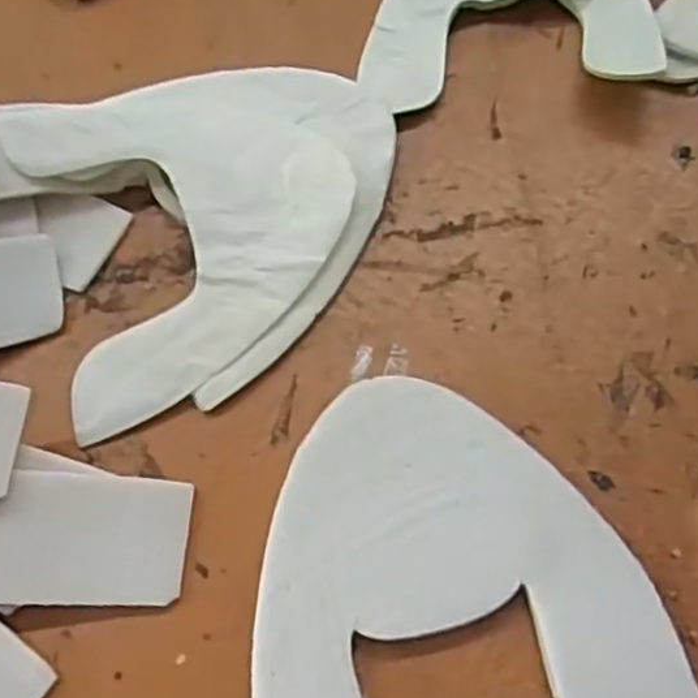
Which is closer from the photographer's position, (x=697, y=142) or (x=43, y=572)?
(x=43, y=572)

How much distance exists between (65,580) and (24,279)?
0.515 feet

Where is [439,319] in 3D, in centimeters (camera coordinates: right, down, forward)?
(4.5, -1.5, 41.9)

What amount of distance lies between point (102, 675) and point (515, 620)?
178mm

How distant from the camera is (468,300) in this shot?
1.384 feet

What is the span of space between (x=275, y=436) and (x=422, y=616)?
0.351 feet

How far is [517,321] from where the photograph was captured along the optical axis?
41.5 centimetres

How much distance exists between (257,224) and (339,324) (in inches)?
2.76

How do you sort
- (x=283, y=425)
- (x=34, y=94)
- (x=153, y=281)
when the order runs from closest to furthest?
(x=283, y=425)
(x=153, y=281)
(x=34, y=94)

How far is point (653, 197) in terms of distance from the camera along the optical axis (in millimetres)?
438

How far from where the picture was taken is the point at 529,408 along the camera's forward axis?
39.7 centimetres

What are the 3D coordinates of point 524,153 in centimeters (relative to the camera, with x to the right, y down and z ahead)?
(9.6, -10.7, 45.8)

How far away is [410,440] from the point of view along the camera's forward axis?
0.378m

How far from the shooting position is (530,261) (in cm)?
43.0

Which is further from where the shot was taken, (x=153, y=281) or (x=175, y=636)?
(x=153, y=281)

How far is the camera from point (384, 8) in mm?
498

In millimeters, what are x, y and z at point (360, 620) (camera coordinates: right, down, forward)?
(5, 114, 352)

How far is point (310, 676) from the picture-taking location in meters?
0.344

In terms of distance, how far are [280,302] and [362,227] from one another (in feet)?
0.198

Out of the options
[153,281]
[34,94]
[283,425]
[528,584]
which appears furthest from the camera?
[34,94]

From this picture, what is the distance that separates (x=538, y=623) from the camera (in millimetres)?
346

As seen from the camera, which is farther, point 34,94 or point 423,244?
point 34,94

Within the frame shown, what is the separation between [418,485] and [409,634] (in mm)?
63
